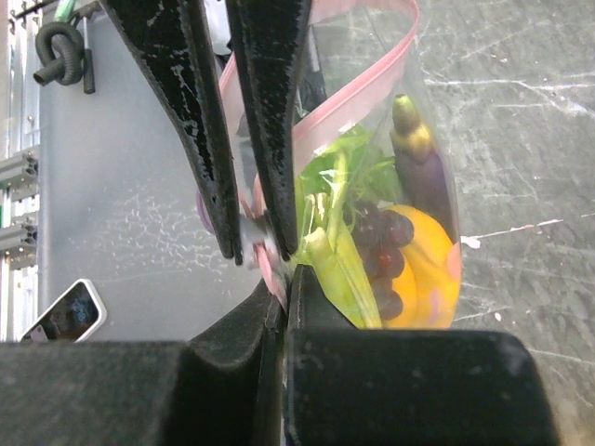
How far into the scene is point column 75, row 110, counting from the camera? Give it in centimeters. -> 68.5 centimeters.
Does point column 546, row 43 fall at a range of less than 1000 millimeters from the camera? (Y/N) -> Y.
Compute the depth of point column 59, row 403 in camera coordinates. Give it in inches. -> 1.2 inches.
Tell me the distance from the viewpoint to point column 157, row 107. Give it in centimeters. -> 61.7 centimeters.
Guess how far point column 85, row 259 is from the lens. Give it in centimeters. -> 61.5 centimeters.
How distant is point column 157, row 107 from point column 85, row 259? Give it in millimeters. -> 254 millimeters.
